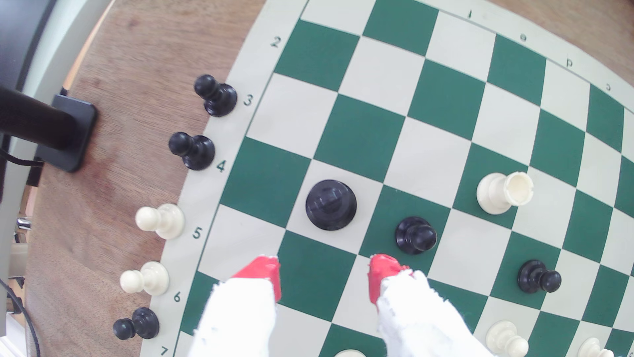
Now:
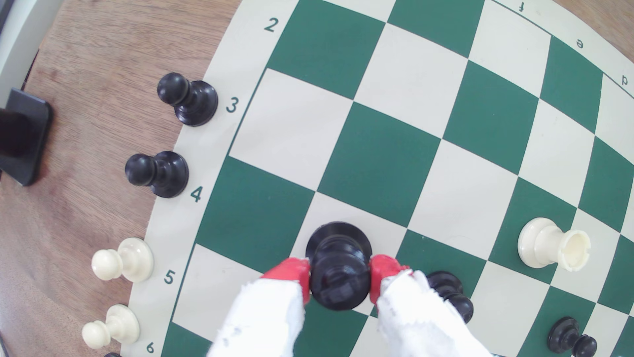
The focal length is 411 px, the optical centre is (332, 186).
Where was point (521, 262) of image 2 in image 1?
[481, 210]
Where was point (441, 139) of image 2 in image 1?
[406, 116]
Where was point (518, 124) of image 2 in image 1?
[468, 102]
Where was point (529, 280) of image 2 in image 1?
[491, 224]
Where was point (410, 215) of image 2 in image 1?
[385, 173]
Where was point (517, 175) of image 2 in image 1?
[470, 140]
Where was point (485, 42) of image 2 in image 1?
[439, 44]
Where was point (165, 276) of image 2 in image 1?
[194, 232]
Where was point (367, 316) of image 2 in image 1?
[355, 255]
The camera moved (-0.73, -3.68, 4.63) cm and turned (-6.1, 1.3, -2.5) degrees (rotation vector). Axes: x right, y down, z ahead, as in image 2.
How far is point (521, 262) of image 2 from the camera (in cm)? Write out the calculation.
Match in image 1: (481, 210)
Lens distortion: too large to triangulate
Depth by eye ≈ 15.1 cm
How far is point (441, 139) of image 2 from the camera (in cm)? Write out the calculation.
Match in image 1: (406, 116)
Lens distortion: small
With the camera's turn undone = (406, 116) rotated by (6.1, -1.3, 2.5) degrees = (402, 74)
Disparity in y = 74 - 139 = -65 px
Pixels from centre = 74 - 186 = -112 px
Depth = (focal length * move down - pixels from centre * move ahead) / disparity = (411 * (-3.68) - (-112) * 4.63) / (-65) = (-1512.48 - (-518.56)) / (-65) = -993.92 / (-65) = 15.3 cm
